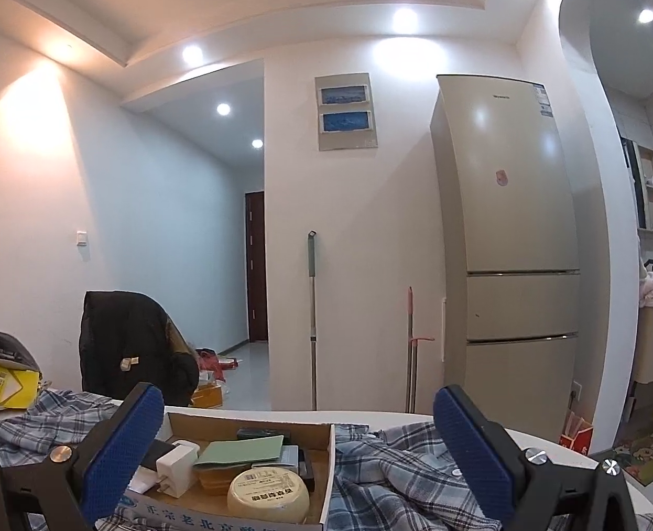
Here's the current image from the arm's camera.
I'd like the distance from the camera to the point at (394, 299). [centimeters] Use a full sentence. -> The point at (394, 299) appears at a camera distance of 161.1 cm.
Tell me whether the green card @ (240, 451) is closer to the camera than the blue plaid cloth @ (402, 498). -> No.
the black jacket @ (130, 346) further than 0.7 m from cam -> Yes.
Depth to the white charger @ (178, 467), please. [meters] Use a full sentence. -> From the viewpoint of this photo, the white charger @ (178, 467) is 0.256 m away.
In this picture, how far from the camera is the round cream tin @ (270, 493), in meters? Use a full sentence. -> The z-distance from the camera to the round cream tin @ (270, 493) is 0.218 m.
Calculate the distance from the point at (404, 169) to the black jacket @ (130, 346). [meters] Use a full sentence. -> Measured in 3D, the distance from the point at (404, 169) to the black jacket @ (130, 346) is 1.658 m.
